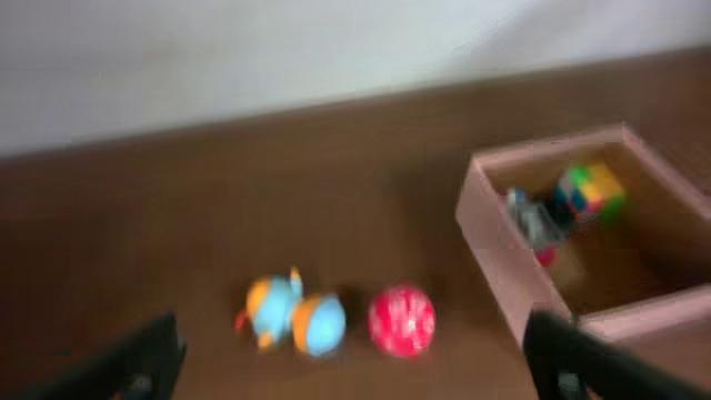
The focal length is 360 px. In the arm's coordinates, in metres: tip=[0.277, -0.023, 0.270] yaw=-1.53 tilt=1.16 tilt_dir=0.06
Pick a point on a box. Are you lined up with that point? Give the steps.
Box: pixel (626, 281)
Spot straight below the gripper: below the picture
Error right in the picture ~ 0.287 m
Error up in the picture ~ 0.155 m
Picture right, in the arm's axes = (cos(yaw), sin(yaw)) = (cos(-1.53), sin(-1.53)) = (0.041, -0.999)
Picture up, in the arm's axes = (-sin(yaw), cos(yaw)) = (0.999, 0.041)
Move = error right * picture right + error up * picture up = 0.287 * (0.041, -0.999) + 0.155 * (0.999, 0.041) = (0.167, -0.280) m
New position = tip + move = (0.277, -0.023) + (0.167, -0.280) = (0.444, -0.303) m
Length of the move = sqrt(0.167**2 + (-0.280)**2) = 0.326 m
Lined up (within 0.02 m)? 0.326 >= 0.02, so no
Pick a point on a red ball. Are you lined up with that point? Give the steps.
Red ball: pixel (401, 315)
Spot straight below the gripper: below the picture
Error right in the picture ~ 0.030 m
Error up in the picture ~ 0.099 m
Picture right, in the arm's axes = (cos(yaw), sin(yaw)) = (cos(-1.53), sin(-1.53)) = (0.041, -0.999)
Picture up, in the arm's axes = (-sin(yaw), cos(yaw)) = (0.999, 0.041)
Move = error right * picture right + error up * picture up = 0.030 * (0.041, -0.999) + 0.099 * (0.999, 0.041) = (0.100, -0.026) m
New position = tip + move = (0.277, -0.023) + (0.100, -0.026) = (0.377, -0.049) m
Length of the move = sqrt(0.100**2 + (-0.026)**2) = 0.103 m
Lined up (within 0.02 m)? 0.103 >= 0.02, so no
